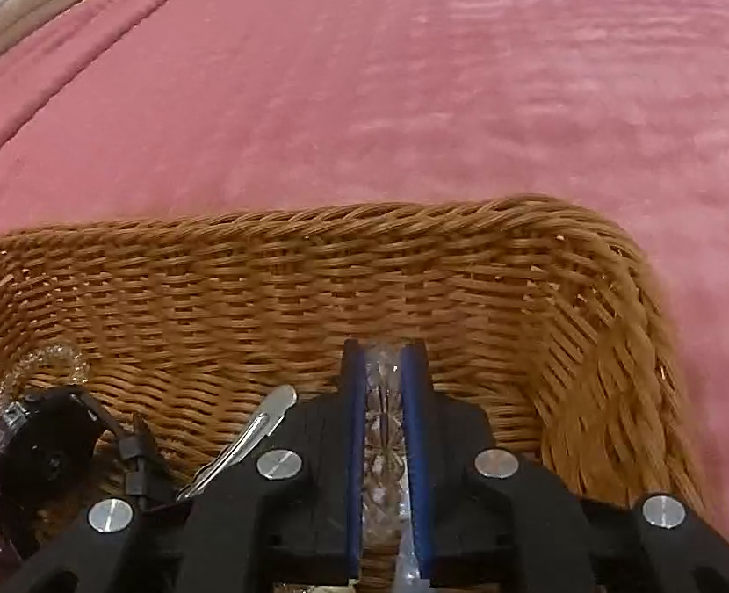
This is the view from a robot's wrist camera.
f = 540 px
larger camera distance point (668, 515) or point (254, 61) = point (254, 61)
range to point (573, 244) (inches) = 6
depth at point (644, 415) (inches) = 4
